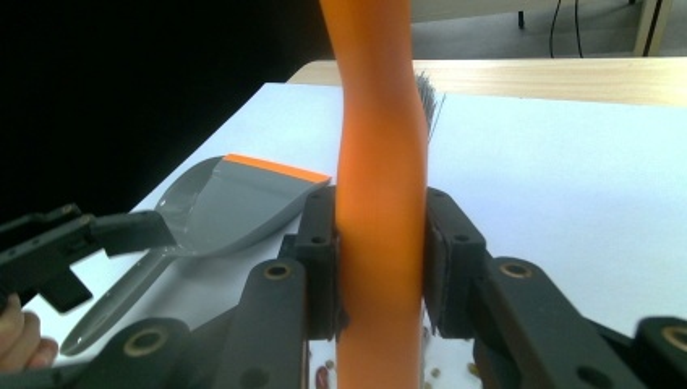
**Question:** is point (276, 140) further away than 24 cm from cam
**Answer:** yes

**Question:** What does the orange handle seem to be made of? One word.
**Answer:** Plastic

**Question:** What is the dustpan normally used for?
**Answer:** It is used for collecting swept-up dirt and debris.

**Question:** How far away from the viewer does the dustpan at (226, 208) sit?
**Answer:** about 39.2 cm

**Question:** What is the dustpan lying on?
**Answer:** A white surface

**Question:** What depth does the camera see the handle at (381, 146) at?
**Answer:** about 7.9 cm

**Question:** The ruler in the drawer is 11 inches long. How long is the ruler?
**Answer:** 11 inches

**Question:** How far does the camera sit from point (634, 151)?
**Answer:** about 26.1 cm

